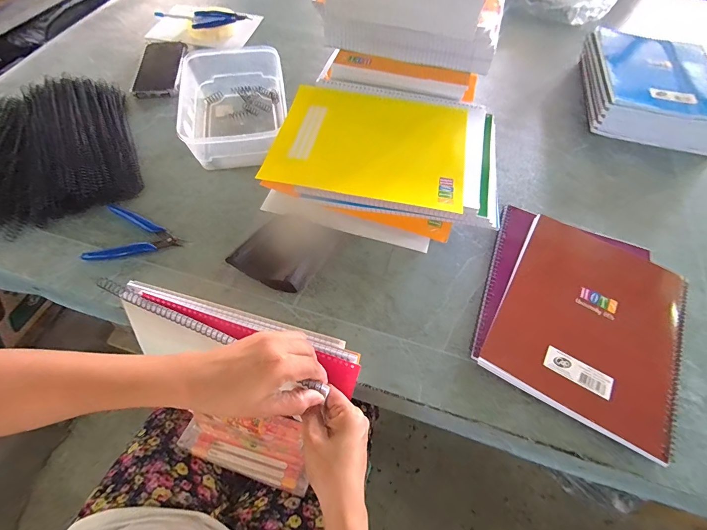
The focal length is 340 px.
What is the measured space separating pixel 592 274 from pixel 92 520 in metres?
0.699

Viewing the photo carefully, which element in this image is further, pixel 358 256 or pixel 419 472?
pixel 419 472

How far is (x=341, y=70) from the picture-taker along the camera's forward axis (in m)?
0.511

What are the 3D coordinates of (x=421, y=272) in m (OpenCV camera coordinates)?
(0.091, 0.010, 0.457)

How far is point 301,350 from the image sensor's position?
310mm

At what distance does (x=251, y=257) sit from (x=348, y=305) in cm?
13.5

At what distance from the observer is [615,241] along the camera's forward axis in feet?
1.598

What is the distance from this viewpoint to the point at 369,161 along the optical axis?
0.448m

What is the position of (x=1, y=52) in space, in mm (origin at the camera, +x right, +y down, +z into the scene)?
(-1069, -645, 1039)

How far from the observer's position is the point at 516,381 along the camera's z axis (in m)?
0.377

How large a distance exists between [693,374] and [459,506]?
0.850m

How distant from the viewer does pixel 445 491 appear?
3.368 ft

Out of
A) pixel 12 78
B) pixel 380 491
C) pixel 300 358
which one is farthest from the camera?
pixel 380 491

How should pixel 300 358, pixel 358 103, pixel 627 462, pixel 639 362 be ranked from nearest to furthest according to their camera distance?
pixel 300 358 < pixel 627 462 < pixel 639 362 < pixel 358 103

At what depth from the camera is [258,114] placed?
606mm

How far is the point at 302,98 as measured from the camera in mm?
493

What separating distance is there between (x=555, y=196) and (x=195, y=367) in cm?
54.1

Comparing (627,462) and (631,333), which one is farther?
(631,333)

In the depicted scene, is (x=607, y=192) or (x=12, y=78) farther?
(x=12, y=78)

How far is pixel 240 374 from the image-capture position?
10.82 inches

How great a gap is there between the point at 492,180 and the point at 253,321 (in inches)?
13.82

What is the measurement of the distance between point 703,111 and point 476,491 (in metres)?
1.054

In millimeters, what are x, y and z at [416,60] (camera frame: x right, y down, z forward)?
(94, -305, 510)
